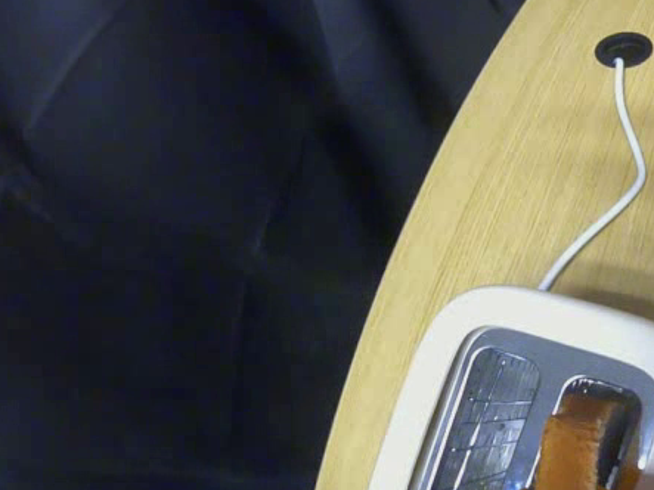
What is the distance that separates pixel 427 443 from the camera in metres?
0.20

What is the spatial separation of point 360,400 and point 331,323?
0.33 meters

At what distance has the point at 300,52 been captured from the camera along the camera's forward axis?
71.7 cm

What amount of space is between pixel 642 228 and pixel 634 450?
0.24 metres

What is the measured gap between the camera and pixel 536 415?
0.16 metres

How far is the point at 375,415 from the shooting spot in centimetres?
41.8

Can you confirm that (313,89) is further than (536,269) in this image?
Yes

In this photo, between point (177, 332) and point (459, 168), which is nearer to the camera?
point (459, 168)

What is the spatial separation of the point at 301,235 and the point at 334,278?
0.10 meters

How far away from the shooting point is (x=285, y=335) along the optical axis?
27.99 inches

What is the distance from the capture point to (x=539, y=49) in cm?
45.0

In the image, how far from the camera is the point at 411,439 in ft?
0.66

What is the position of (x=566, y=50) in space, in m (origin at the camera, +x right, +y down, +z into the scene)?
(0.219, -0.240, 0.423)

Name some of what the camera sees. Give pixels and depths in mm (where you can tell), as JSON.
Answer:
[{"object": "white cable", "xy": [639, 174]}, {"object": "white toaster", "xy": [551, 341], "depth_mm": 169}]

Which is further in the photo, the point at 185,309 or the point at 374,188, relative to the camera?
the point at 374,188

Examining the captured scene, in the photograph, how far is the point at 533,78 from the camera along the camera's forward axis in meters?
0.44

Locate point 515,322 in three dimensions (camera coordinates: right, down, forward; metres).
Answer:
(0.076, 0.036, 0.183)

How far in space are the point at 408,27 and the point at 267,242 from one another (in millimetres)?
470
